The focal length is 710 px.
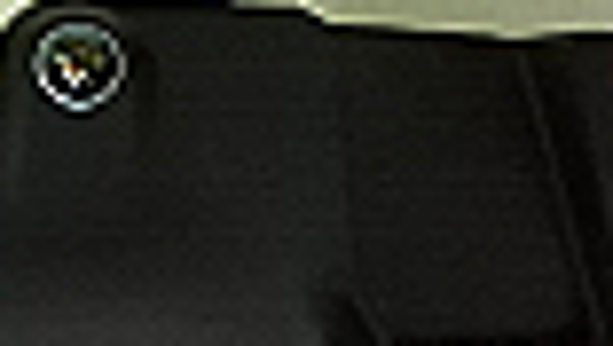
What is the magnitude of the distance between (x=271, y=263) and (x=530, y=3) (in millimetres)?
639

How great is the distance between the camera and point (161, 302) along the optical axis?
1.371ft

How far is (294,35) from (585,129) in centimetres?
23.4

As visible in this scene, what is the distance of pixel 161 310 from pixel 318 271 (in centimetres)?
9.7

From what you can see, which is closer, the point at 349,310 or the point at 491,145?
the point at 349,310

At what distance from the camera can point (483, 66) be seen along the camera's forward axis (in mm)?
576

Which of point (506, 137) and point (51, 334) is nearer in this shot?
point (51, 334)

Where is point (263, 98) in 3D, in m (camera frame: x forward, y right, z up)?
(0.470, -0.029, 0.049)

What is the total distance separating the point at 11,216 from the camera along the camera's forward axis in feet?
1.36

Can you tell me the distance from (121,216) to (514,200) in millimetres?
286

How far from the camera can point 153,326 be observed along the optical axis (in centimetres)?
41.3

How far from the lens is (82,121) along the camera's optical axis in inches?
17.29

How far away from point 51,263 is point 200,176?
0.341ft

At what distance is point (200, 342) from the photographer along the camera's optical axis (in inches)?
16.29

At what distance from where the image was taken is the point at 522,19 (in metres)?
0.92

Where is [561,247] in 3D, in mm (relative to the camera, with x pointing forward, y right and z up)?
(536, 183, -54)

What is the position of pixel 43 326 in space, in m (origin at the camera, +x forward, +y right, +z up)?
(0.403, -0.152, -0.089)

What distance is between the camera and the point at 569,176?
55.4 centimetres

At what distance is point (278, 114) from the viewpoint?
470 millimetres

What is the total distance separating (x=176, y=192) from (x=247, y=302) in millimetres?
80

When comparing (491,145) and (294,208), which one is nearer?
(294,208)
